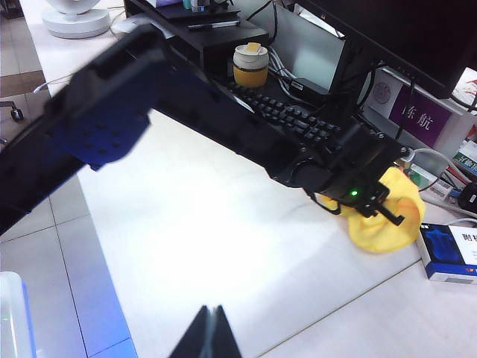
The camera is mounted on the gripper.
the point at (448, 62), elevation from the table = 29 centimetres.
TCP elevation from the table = 36 centimetres.
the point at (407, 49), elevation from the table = 28 centimetres.
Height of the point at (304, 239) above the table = 0 centimetres.
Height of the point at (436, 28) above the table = 32 centimetres.
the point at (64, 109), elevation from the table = 28 centimetres.
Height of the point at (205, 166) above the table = 0 centimetres.
